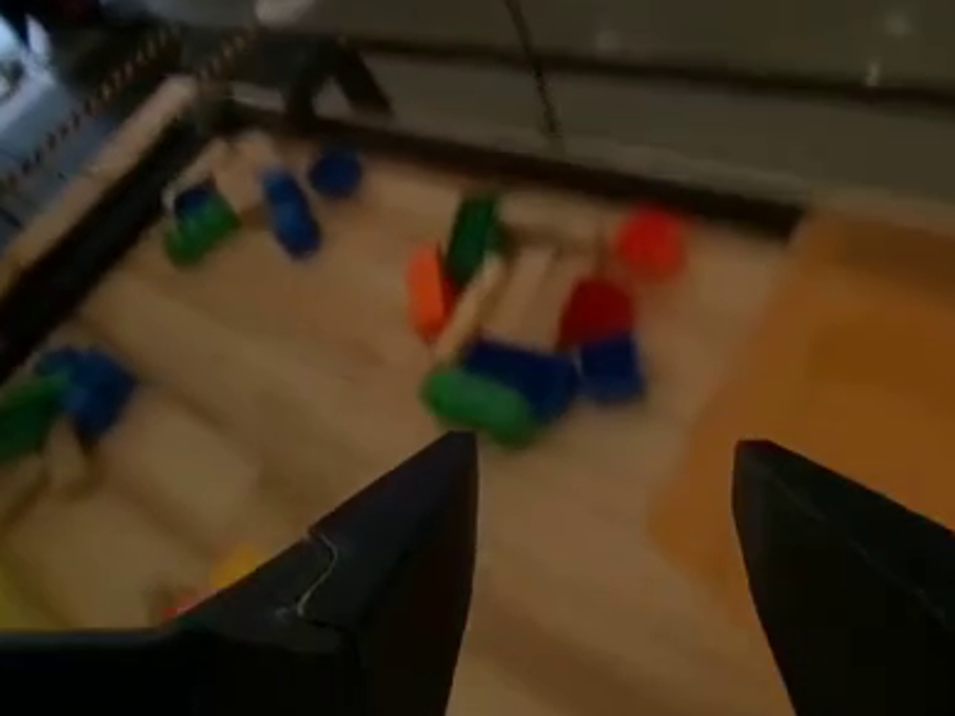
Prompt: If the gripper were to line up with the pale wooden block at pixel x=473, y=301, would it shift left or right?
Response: Left

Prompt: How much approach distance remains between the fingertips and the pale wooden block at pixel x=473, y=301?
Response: 0.364 m

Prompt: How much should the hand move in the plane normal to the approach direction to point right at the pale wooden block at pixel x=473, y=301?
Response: Left: 0.051 m, then down: 0.100 m

